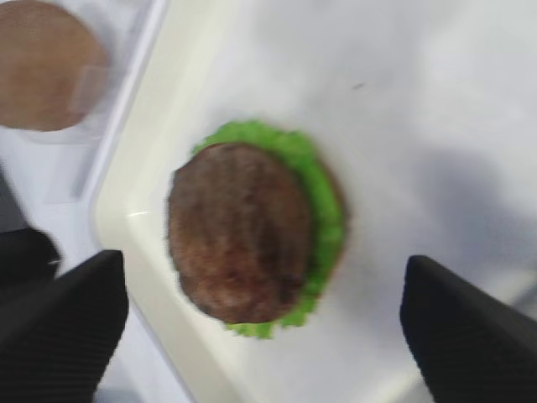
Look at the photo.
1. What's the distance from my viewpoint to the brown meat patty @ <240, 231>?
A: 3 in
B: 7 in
B
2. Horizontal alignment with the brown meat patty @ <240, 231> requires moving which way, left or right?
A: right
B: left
B
